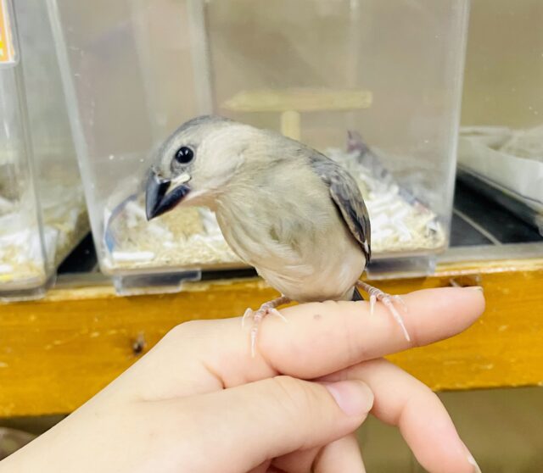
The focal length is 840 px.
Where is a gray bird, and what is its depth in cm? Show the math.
Location: (271, 210)
Endpoints: (171, 136), (408, 335)
Apparent size = sqrt((408 - 171)^2 + (335 - 136)^2) = 309 px
True size: about 7.6 cm
Distance = focal length * true size / apparent size = 840 * 7.6 / 309 = 20.7 cm
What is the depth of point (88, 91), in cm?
26.9
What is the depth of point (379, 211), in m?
0.28
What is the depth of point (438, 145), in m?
0.28
